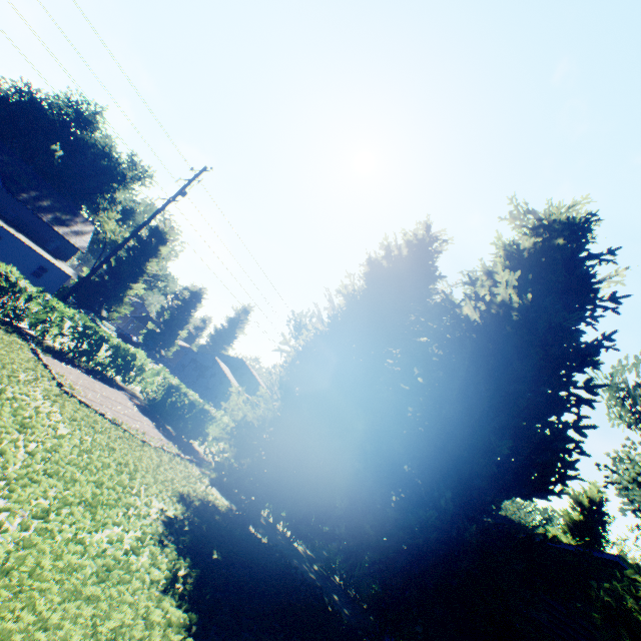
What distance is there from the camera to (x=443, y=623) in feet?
22.6

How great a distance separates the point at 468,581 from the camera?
5.58 meters

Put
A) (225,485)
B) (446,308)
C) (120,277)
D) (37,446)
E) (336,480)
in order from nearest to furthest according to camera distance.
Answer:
(37,446)
(336,480)
(225,485)
(446,308)
(120,277)

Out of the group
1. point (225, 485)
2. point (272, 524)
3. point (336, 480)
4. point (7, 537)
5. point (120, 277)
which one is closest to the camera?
point (7, 537)

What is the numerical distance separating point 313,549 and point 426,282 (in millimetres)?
9862

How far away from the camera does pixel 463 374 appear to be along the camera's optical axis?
7230mm

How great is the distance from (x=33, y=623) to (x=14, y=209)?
6069 centimetres

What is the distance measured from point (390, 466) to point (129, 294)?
42.0 m

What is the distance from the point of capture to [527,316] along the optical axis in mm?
7758

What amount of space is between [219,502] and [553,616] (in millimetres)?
13110

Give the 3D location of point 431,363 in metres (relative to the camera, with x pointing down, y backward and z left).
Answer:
(1.22, -9.16, -3.16)

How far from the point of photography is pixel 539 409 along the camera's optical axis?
6648 millimetres

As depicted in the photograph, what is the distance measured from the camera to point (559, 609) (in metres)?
11.9

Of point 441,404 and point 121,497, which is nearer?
point 121,497

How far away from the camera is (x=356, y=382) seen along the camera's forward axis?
10.2 meters

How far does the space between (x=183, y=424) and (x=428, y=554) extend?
1135 cm

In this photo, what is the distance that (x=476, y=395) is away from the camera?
793 centimetres

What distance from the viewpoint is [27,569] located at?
341 centimetres

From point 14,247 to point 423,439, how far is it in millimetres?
46373

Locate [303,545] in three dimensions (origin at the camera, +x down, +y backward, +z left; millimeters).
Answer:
(7925, -11297, 582)

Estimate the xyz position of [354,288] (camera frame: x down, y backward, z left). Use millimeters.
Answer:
(-1123, -11406, -1194)

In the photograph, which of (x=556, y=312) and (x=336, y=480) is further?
(x=556, y=312)
